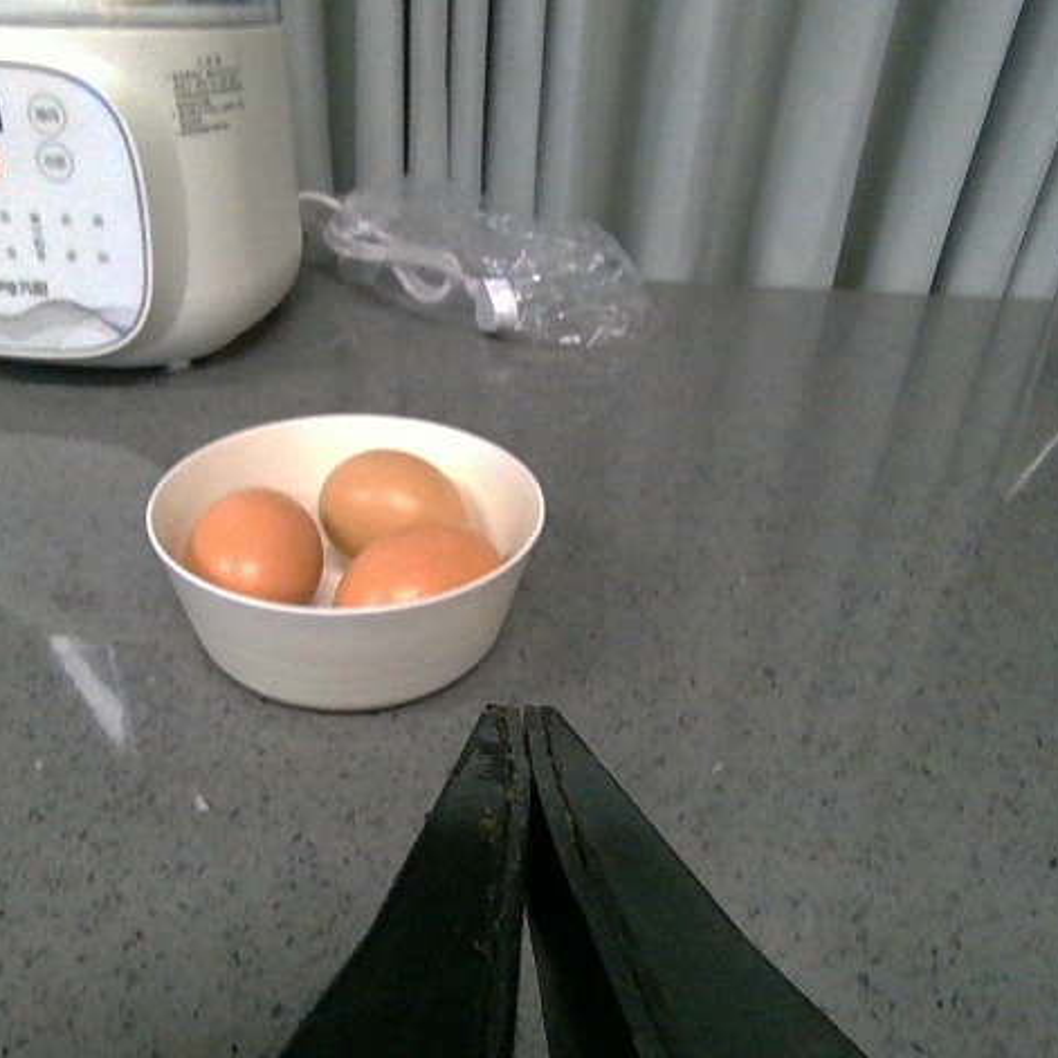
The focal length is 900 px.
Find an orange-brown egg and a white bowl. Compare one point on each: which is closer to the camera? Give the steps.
Orange-brown egg: pixel (382, 490), depth: about 29.2 cm
White bowl: pixel (317, 654), depth: about 23.7 cm
Comparison: 23.7 < 29.2
Closer to the camera: white bowl
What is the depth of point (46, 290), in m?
0.429
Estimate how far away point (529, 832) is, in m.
0.085
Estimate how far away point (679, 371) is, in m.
0.516
